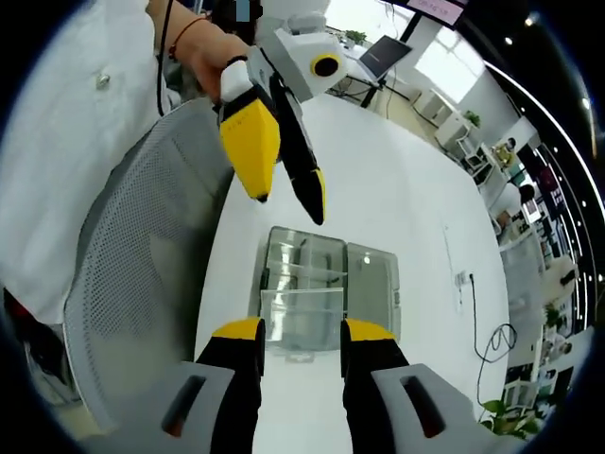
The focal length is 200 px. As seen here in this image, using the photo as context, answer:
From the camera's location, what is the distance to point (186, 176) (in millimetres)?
253

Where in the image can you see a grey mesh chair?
(142, 285)

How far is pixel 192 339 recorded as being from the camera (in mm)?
224

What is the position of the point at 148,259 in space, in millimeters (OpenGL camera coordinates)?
(-194, -36, -194)

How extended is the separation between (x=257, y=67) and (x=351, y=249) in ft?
0.920

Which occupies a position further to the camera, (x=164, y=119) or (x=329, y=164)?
(x=329, y=164)

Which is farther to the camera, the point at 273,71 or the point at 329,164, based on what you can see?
the point at 329,164

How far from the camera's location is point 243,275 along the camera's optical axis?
0.918 ft

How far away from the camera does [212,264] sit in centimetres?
27.1

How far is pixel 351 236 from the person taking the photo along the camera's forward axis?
1.216ft

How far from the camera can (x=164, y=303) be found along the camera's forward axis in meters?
0.199

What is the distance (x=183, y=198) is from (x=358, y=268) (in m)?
0.295

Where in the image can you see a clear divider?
(302, 318)

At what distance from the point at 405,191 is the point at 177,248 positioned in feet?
1.790

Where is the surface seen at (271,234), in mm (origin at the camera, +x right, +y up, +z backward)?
(-44, -4, -273)

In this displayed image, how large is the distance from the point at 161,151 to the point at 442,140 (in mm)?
4173

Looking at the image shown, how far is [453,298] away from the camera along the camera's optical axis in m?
0.396

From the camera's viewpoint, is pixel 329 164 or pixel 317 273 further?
pixel 329 164

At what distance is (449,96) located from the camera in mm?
3141
